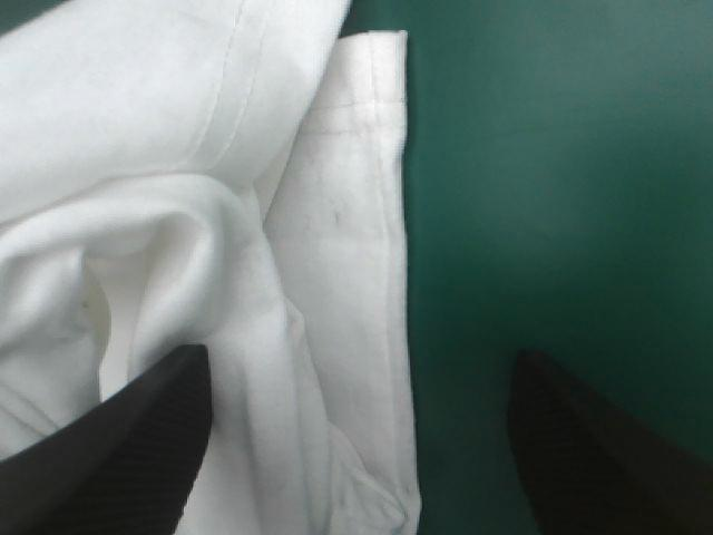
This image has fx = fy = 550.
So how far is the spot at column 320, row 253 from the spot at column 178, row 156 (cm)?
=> The 3D distance between the spot at column 320, row 253 and the spot at column 178, row 156 comes to 4.3 centimetres.
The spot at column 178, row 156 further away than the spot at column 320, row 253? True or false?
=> False.
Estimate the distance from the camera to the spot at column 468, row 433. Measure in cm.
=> The distance between the camera and the spot at column 468, row 433 comes out to 13.1 centimetres.
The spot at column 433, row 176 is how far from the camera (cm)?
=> The spot at column 433, row 176 lies at roughly 12.7 centimetres from the camera.
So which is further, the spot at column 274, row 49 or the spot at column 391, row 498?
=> Between the spot at column 274, row 49 and the spot at column 391, row 498, the object deeper in the scene is the spot at column 391, row 498.
